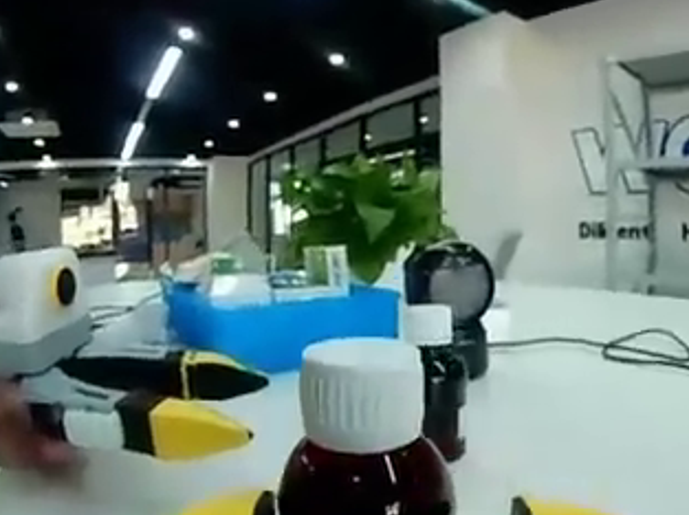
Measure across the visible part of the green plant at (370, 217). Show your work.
Physical size ≈ 28.9 cm
Endpoints: (291, 236), (439, 202)
Size in the image = √((439 − 291)² + (236 − 202)²) = 152 px
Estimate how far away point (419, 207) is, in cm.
85.7
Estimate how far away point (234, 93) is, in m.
4.91
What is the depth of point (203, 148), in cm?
604.9
